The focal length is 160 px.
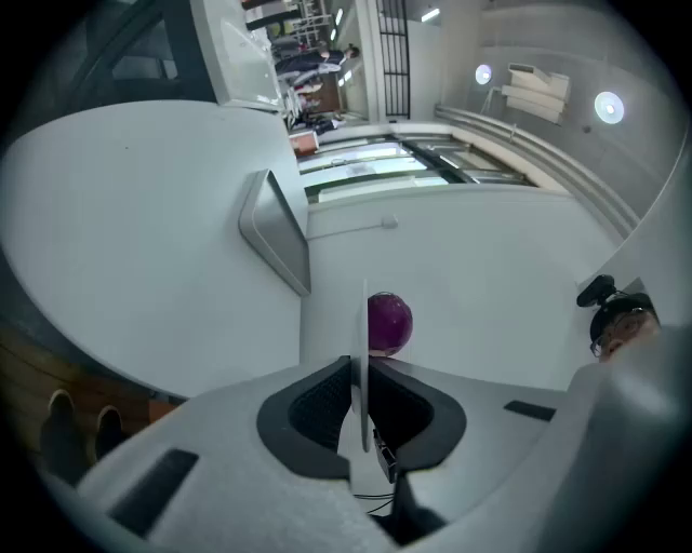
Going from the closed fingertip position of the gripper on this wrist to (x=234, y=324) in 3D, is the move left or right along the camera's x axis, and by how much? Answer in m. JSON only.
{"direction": "left", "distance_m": 0.207}

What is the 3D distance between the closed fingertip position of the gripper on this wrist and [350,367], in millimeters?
15

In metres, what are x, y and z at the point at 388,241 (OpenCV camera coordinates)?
(0.221, -0.195, 0.890)

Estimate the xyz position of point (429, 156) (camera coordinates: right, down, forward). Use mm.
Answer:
(1288, -1929, 2112)

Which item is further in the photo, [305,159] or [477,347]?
[305,159]

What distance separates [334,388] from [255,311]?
0.996ft

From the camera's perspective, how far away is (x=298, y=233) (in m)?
0.645

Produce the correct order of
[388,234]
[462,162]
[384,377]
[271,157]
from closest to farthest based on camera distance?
[384,377] < [271,157] < [388,234] < [462,162]

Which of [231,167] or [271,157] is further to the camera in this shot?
[271,157]

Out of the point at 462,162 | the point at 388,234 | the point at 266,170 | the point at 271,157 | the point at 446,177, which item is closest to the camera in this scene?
the point at 266,170

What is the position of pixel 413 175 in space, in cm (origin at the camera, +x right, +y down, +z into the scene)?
(89.3, -140.2, 197.5)

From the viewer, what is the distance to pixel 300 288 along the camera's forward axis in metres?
0.566

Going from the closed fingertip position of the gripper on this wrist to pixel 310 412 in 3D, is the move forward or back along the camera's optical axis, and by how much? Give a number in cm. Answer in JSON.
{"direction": "back", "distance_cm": 4.7}

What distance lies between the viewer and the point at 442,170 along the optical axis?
6.108ft

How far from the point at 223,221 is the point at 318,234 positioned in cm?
72.4

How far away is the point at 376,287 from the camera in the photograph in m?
0.755

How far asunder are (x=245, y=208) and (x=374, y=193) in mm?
1019

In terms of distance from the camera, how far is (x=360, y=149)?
9.034 ft

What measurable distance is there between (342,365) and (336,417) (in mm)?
35

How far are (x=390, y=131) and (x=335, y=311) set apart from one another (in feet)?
14.673

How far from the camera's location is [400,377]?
2.88 inches

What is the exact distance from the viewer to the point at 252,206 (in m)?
0.296

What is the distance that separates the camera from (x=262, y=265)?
0.375 meters

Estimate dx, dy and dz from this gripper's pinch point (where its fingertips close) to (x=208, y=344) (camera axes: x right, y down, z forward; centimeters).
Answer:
(-20.6, 4.2, 6.7)

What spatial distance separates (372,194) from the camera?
1.105 meters

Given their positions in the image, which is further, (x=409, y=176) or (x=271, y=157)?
(x=409, y=176)

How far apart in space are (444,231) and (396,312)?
100.9 centimetres
